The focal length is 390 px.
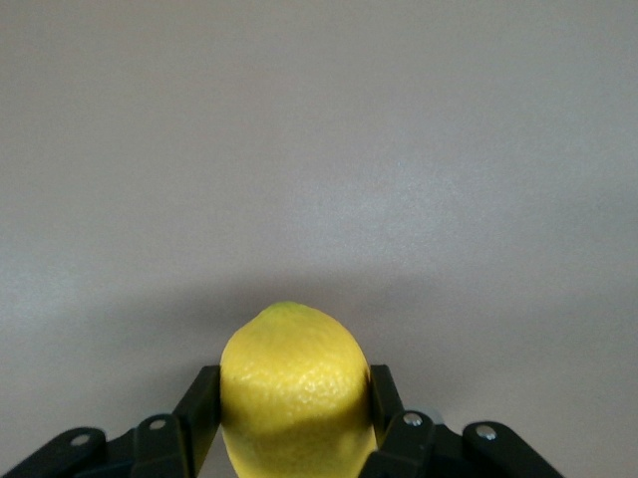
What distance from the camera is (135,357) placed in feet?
0.797

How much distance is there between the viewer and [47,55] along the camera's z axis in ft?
0.839

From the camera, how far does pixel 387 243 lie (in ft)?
0.792

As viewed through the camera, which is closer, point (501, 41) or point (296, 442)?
point (296, 442)

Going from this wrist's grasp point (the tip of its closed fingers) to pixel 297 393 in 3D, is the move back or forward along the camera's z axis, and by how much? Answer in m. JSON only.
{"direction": "back", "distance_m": 0.036}

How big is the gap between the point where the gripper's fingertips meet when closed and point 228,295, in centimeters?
9.6

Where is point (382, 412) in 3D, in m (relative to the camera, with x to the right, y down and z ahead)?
(0.020, 0.055, 0.123)

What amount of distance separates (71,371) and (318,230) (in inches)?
7.16

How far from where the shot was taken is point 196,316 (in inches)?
9.57

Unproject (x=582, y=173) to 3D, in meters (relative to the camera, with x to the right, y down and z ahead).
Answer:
(0.164, -0.042, 0.239)

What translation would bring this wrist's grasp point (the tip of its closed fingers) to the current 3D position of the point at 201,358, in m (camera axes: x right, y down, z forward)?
(-0.064, 0.014, 0.078)

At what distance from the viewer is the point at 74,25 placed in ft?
0.841

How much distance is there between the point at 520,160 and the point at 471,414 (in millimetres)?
161

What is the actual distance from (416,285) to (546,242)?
0.085m

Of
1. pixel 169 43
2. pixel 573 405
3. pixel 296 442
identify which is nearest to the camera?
pixel 296 442

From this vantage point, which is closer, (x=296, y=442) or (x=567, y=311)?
(x=296, y=442)

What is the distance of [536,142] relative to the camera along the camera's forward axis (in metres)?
0.241

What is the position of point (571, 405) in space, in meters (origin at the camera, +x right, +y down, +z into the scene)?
(0.152, 0.101, 0.232)

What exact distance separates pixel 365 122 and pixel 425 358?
5.99 inches

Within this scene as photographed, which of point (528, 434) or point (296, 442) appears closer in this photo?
point (296, 442)

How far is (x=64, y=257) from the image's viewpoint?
0.248m

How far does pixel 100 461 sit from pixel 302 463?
6.0cm

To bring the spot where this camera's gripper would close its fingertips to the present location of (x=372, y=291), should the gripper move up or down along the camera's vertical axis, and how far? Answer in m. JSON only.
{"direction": "up", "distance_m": 0.028}

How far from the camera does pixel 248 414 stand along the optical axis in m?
0.131

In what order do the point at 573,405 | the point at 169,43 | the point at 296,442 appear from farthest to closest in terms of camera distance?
the point at 169,43 > the point at 573,405 > the point at 296,442

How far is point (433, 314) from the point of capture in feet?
0.781

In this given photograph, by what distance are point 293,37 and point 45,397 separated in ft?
0.925
